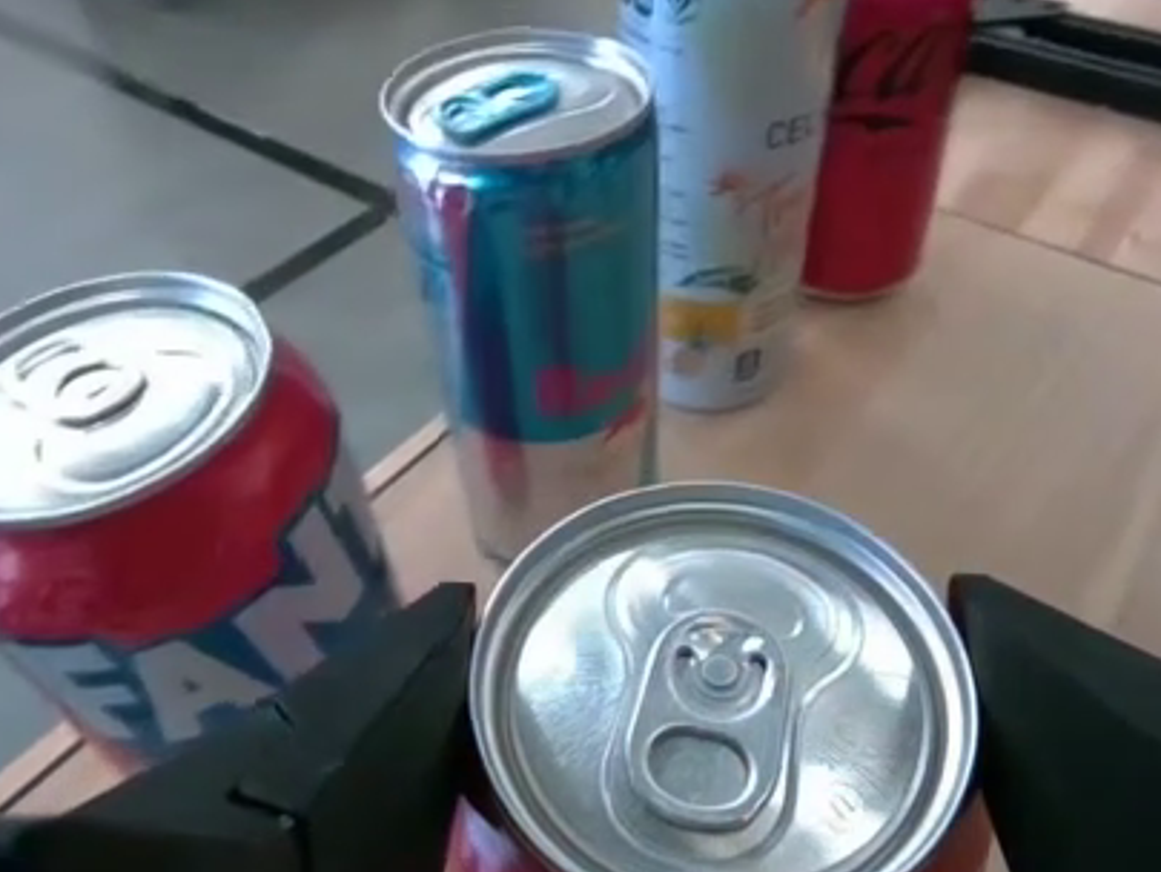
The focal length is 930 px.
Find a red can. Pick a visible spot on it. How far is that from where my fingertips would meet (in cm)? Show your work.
Where the fingertips would meet: at (714, 627), depth ≈ 11.0 cm
Red can: at (732, 827), depth ≈ 8.8 cm
Ahead = object depth - fingertip depth = 8.8 - 11.0 = -2.2 cm
Right of the fingertips ≈ 0.0 cm
Down from the fingertips ≈ 1.5 cm
Total distance = √(ahead² + right² + down²) = √((-2.2)² + 0.0² + 1.5²) = 2.7 cm
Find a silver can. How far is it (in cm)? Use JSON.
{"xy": [732, 1], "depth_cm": 20.9}
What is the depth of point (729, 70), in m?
0.22
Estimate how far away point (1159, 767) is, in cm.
6.8
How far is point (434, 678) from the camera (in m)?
0.09
